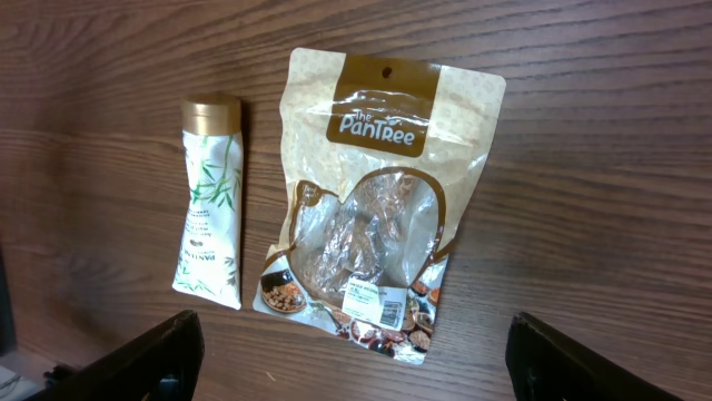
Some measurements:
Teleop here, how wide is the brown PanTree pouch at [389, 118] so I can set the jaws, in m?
0.141 meters
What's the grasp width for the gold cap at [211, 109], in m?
0.045 meters
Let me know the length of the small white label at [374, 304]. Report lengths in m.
0.048 meters
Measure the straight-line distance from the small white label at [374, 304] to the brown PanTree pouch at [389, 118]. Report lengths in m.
0.143 meters
